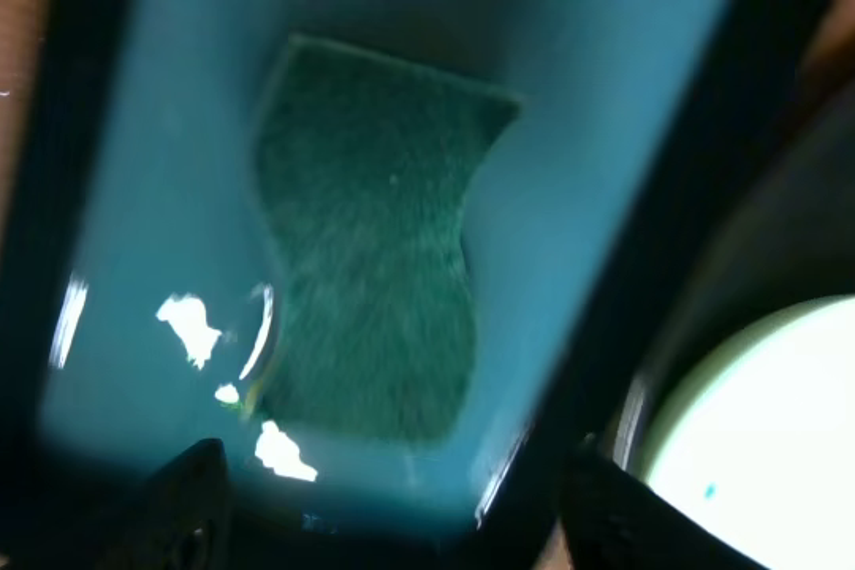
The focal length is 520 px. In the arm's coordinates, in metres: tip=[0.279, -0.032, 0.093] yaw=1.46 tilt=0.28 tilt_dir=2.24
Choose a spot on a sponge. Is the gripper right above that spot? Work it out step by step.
Sponge: pixel (376, 301)
Going straight down, the gripper lands at: (339, 316)
Error right in the picture ~ 0.013 m
Error up in the picture ~ 0.004 m
Picture right, in the arm's axes = (cos(yaw), sin(yaw)) = (cos(1.46), sin(1.46)) = (0.111, 0.994)
Picture up, in the arm's axes = (-sin(yaw), cos(yaw)) = (-0.994, 0.111)
Move = error right * picture right + error up * picture up = 0.013 * (0.111, 0.994) + 0.004 * (-0.994, 0.111) = (-0.003, 0.013) m
Target = tip + move = (0.279, -0.032) + (-0.003, 0.013) = (0.276, -0.019) m
Length of the move = sqrt((-0.003)**2 + 0.013**2) = 0.013 m
Lined up (within 0.02 m)? 0.013 < 0.02, so yes
